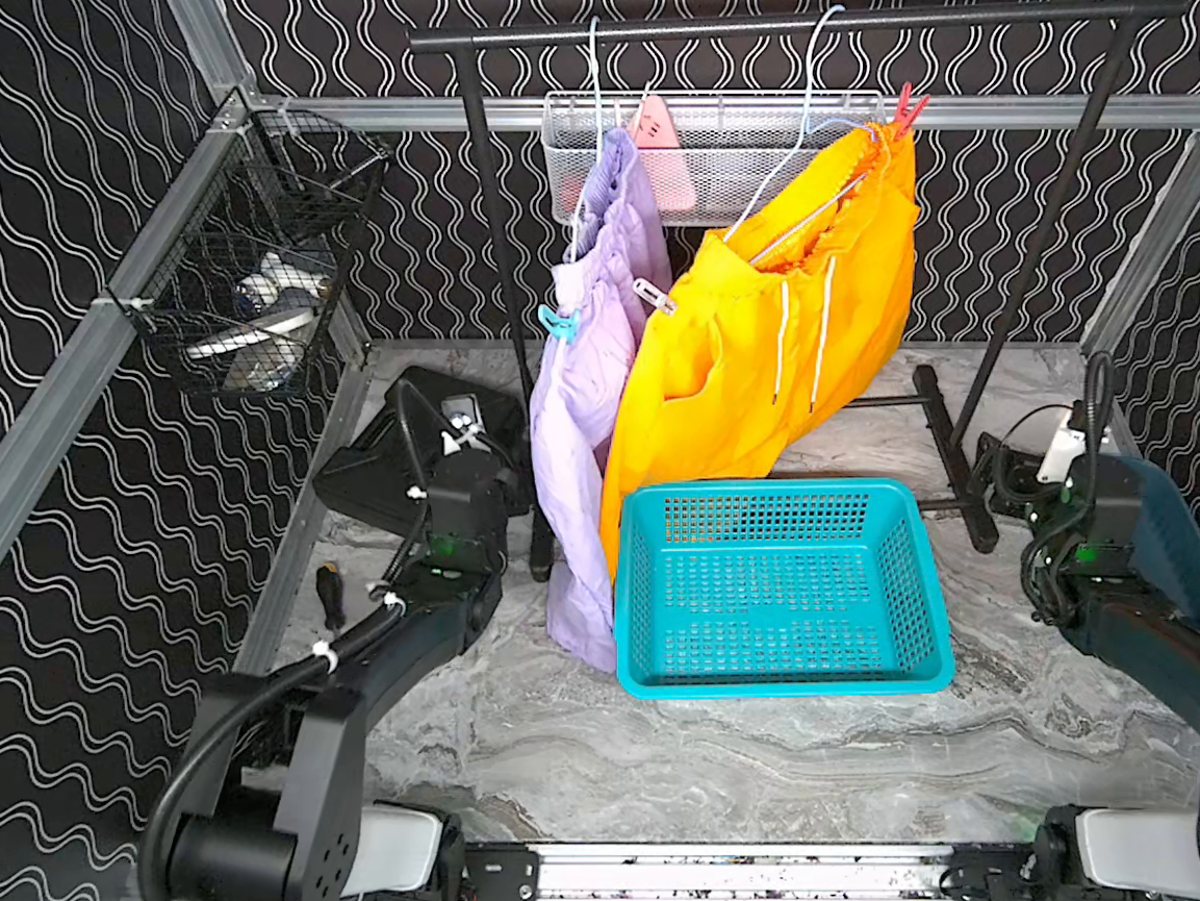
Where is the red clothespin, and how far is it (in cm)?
(908, 116), 79.3 cm
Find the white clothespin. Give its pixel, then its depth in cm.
(644, 289), 63.4 cm
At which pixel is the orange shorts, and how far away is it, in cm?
(774, 331), 80.6 cm
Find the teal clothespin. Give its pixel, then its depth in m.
(559, 325), 0.576 m
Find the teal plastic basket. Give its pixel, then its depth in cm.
(729, 589), 97.2 cm
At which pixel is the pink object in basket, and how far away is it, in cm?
(664, 165), 87.9 cm
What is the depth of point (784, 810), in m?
0.812
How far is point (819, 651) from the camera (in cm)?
91.6
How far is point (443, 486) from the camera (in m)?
0.672
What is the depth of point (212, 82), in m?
0.902
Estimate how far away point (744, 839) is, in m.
0.796
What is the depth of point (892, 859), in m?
0.794
